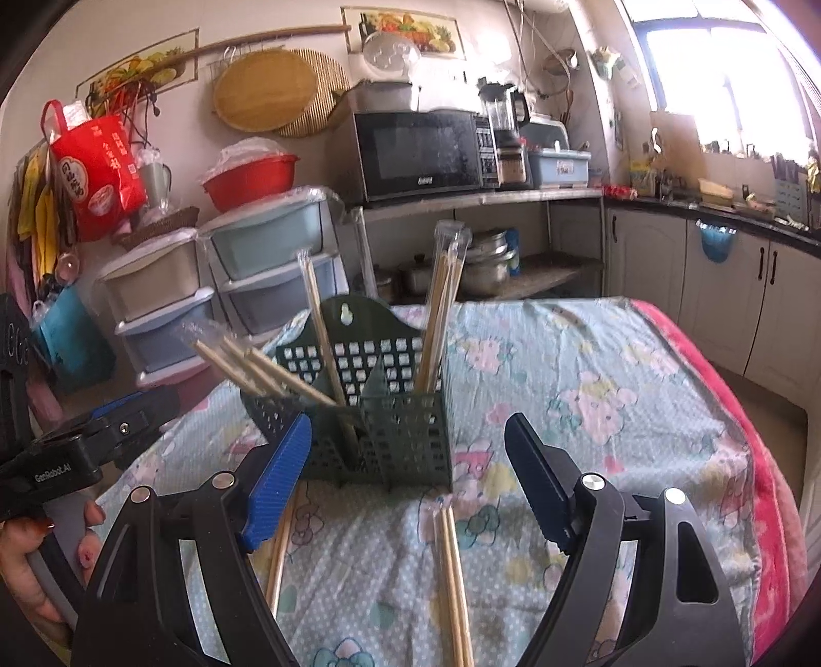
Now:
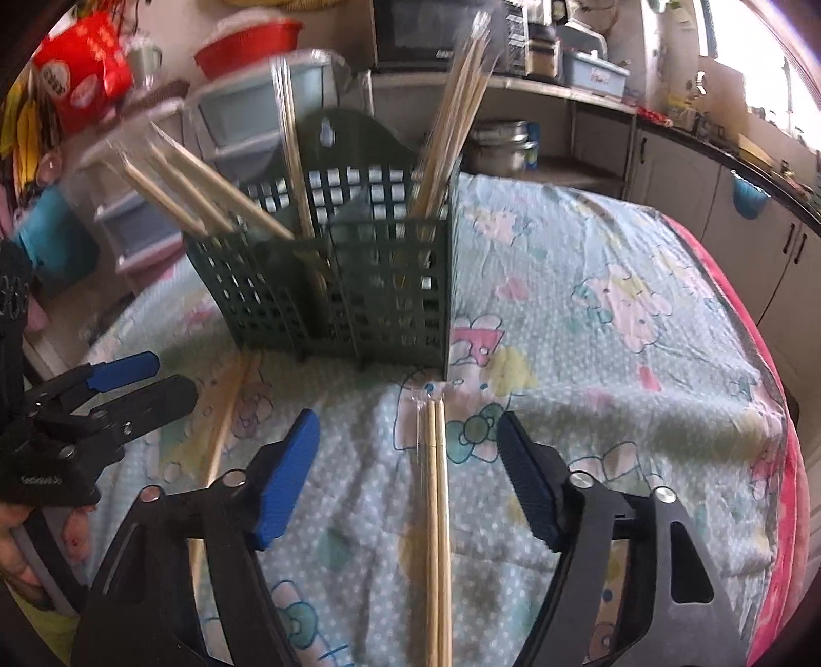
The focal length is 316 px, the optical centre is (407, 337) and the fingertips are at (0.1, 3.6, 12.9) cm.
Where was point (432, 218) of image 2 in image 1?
[431, 392]
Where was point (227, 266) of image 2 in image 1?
[280, 419]
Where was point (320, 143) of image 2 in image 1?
[341, 322]
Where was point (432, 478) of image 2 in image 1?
[448, 560]
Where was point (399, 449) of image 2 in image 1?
[423, 543]
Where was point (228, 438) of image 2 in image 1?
[288, 545]
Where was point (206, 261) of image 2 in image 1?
[260, 414]
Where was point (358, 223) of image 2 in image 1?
[382, 398]
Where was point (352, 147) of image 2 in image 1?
[366, 326]
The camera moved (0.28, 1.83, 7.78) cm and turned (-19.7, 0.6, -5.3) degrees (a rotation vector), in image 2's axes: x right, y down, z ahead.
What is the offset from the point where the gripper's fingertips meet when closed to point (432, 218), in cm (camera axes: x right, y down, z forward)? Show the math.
In image 1: (431, 392)
Lens distortion: too large to triangulate
Depth ~ 13.3 cm
Right of the camera ~ 1.1 cm
Down from the camera ~ -5.3 cm
Offset = (right, down, depth) - fingertips = (1.1, -5.3, 13.3) - (0.1, 3.6, 12.9) = (1.0, -8.9, 0.4) cm
Between the fingers? no
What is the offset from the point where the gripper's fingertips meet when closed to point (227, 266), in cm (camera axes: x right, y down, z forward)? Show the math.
In image 1: (280, 419)
Lens distortion: too large to triangulate
Depth ~ 17.3 cm
Right of the camera ~ -11.4 cm
Down from the camera ~ -4.5 cm
Offset = (right, down, depth) - fingertips = (-11.4, -4.5, 17.3) - (0.1, 3.6, 12.9) = (-11.5, -8.1, 4.4) cm
Between the fingers? no
